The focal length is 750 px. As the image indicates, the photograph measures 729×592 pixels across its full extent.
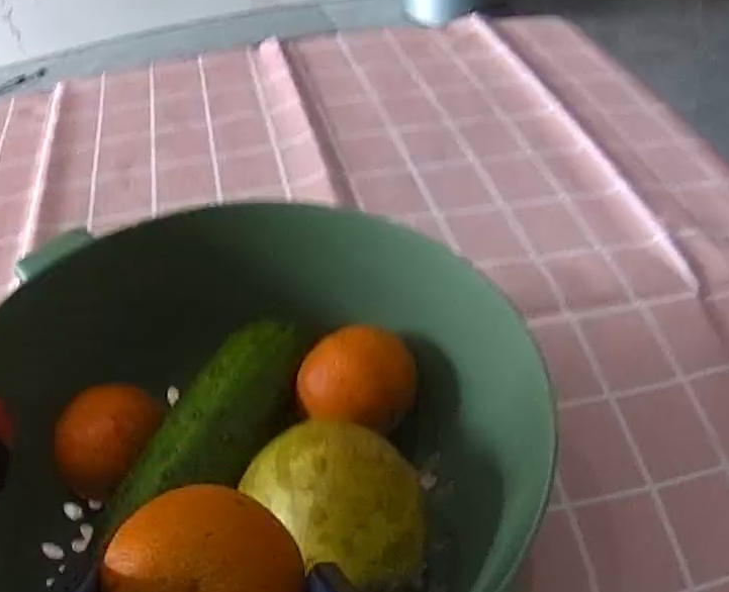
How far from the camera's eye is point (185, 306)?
296 millimetres

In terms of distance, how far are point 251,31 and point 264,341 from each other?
58.93 inches

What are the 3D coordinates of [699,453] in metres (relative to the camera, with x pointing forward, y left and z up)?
(0.296, -0.145, -0.061)

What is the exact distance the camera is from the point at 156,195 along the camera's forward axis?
439 mm

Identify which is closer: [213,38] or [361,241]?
[361,241]

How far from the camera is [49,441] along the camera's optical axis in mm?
265

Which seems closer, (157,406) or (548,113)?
(157,406)

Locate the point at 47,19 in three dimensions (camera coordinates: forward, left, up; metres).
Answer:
(1.567, 0.697, 0.665)

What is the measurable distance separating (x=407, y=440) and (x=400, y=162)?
216 millimetres

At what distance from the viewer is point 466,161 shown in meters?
0.454

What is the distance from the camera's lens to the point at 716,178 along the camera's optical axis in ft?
1.467

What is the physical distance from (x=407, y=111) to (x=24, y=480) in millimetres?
351

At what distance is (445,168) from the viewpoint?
449mm

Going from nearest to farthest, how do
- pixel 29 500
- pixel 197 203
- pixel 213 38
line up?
1. pixel 29 500
2. pixel 197 203
3. pixel 213 38

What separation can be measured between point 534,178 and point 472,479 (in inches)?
9.17

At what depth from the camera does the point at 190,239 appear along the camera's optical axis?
28.8 centimetres

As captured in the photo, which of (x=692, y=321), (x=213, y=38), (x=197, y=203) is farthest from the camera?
(x=213, y=38)

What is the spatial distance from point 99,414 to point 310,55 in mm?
394

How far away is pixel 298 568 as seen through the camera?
13.4 cm

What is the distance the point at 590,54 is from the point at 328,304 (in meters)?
0.396

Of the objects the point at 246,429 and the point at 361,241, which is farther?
the point at 361,241

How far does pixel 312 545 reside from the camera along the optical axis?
0.208 m

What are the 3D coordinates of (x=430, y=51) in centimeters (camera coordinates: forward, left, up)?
(57.2, -5.7, 19.1)
